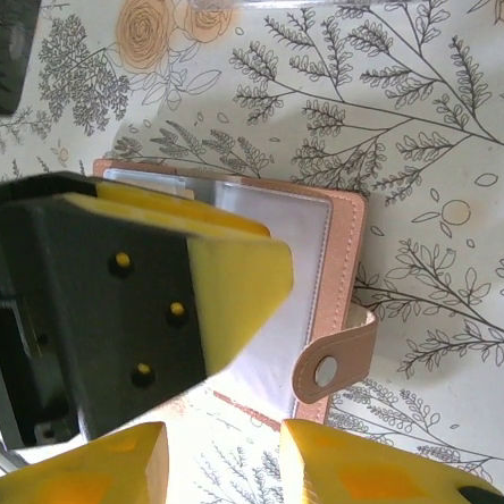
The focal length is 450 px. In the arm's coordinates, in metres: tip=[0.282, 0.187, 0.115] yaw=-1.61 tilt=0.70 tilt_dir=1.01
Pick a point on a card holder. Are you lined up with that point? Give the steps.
Card holder: pixel (312, 351)
Where the gripper would land, going straight down: (316, 376)
Gap right in the picture ≈ 0.000 m
Gap up in the picture ≈ 0.007 m
Picture right, in the arm's axes = (cos(yaw), sin(yaw)) = (cos(-1.61), sin(-1.61)) = (-0.039, -0.999)
Picture up, in the arm's axes = (-sin(yaw), cos(yaw)) = (0.999, -0.039)
Move = gap right × picture right + gap up × picture up = 0.000 × (-0.039, -0.999) + 0.007 × (0.999, -0.039) = (0.007, 0.000) m
New position = tip + move = (0.282, 0.187) + (0.007, 0.000) = (0.289, 0.187) m
Distance to move = √(0.007² + 0.000²) = 0.007 m
Lined up (within 0.02 m)? 0.007 < 0.02, so yes
